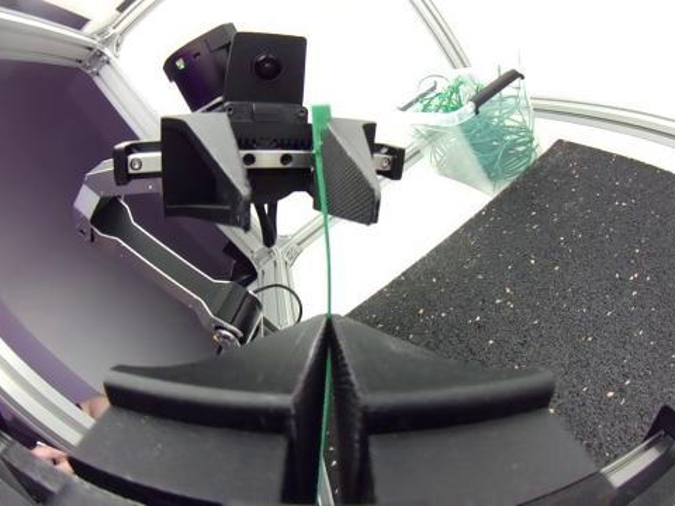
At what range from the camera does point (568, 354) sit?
0.238 m

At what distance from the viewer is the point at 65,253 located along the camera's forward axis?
1234 mm

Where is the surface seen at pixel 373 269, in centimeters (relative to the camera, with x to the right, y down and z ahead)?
(6.4, 2.9, 57.1)

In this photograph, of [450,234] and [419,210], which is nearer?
[450,234]

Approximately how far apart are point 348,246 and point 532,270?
0.410m

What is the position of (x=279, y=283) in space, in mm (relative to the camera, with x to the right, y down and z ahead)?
(-128, 67, 692)

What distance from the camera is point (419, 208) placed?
0.620m

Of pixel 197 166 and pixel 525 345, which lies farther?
pixel 525 345

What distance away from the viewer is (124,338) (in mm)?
1374

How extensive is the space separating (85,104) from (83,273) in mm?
1821

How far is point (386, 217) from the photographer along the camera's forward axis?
678 millimetres

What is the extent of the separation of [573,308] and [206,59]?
40.2 centimetres

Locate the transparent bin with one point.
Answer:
(471, 130)

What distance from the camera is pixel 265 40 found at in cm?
14.6

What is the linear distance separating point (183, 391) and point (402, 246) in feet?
1.779

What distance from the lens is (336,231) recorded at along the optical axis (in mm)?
781

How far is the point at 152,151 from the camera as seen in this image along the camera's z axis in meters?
0.139

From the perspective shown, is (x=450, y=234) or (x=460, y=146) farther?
(x=450, y=234)
